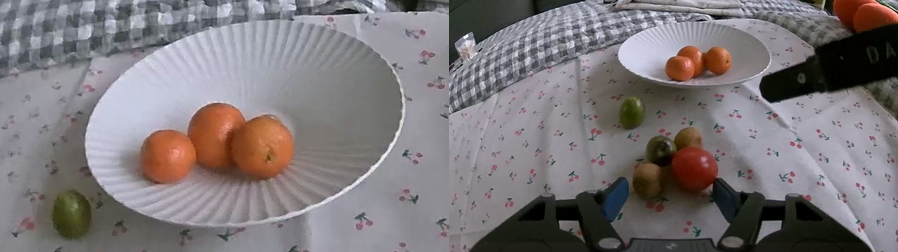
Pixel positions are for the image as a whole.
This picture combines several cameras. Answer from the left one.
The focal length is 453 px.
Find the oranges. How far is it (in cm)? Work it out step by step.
Location: (218, 142)
Edge pixels: (202, 167), (223, 103)
Apparent span = sqrt((223 - 202)^2 + (167 - 103)^2) = 67 px
Physical span ≈ 4.3 cm
Distance = focal length * physical span / apparent span = 453 * 4.3 / 67 = 29.1 cm
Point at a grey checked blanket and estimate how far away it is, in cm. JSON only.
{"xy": [95, 11], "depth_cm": 46.5}
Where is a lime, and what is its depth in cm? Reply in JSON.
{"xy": [71, 213], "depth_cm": 28.0}
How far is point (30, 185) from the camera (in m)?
0.34
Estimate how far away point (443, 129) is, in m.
0.29
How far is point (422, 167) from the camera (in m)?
0.27
